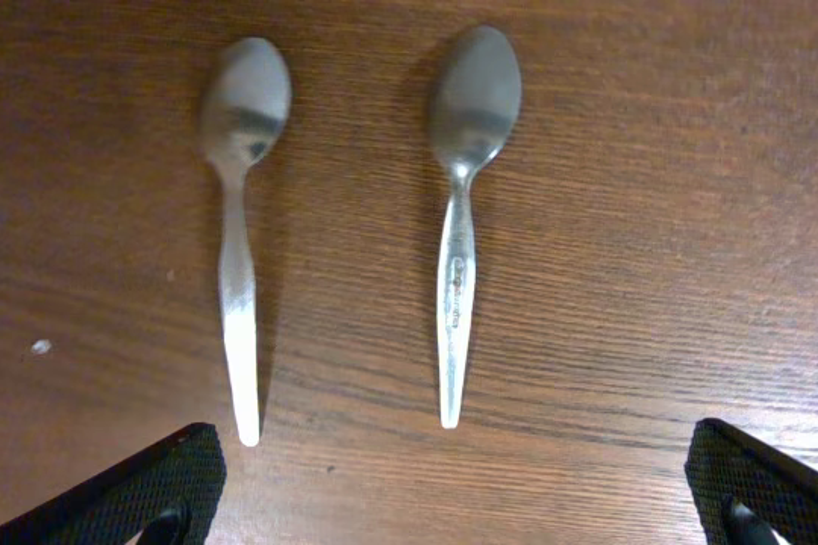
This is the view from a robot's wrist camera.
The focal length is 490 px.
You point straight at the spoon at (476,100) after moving 1 centimeter right and 5 centimeters up.
